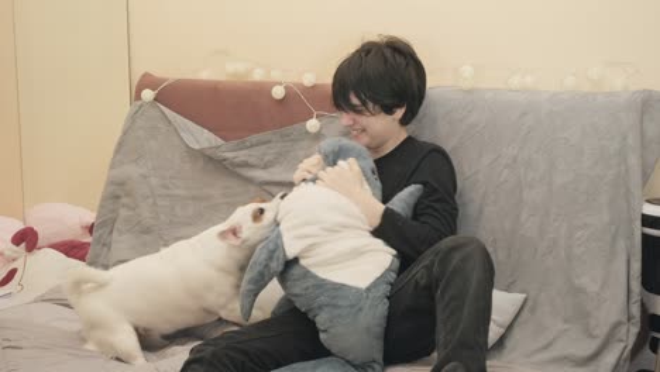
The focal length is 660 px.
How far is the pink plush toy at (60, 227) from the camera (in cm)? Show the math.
Edges: (26, 224), (95, 214)
True size ≈ 21.7 cm
Size in the image = sqrt((95 - 26)^2 + (224 - 214)^2) = 70 px
Distance from the camera = focal length * true size / size in the image = 660 * 21.7 / 70 = 204.6 cm
